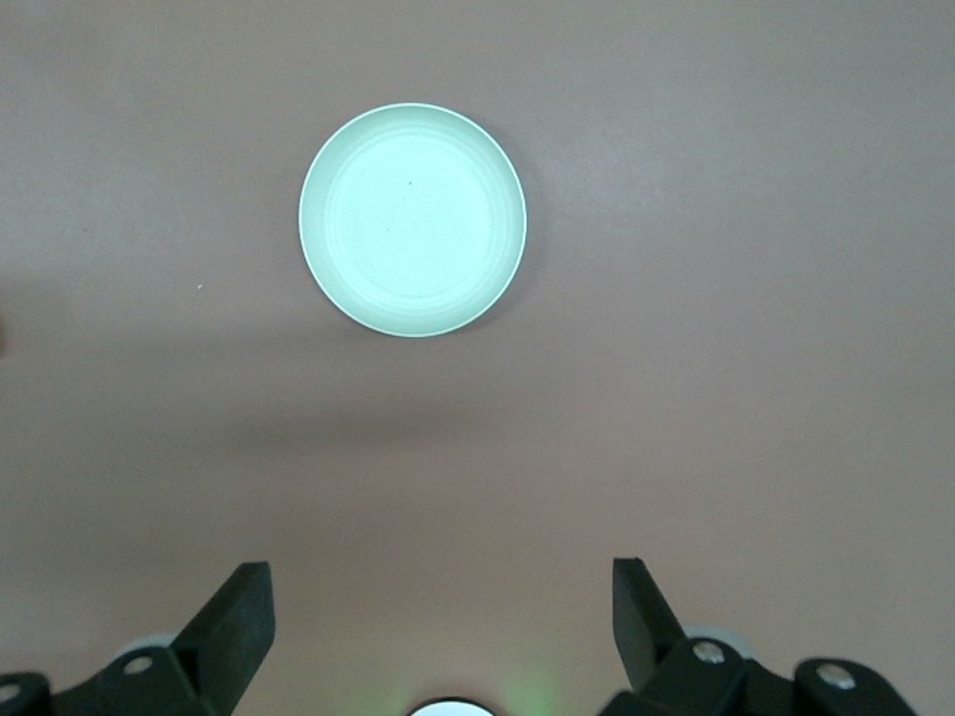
is the green plate thinner than 100mm across
Write 1 for yes and 0 for no.
=> 0
Tell me the distance from the viewpoint to the green plate.
=> 585mm.
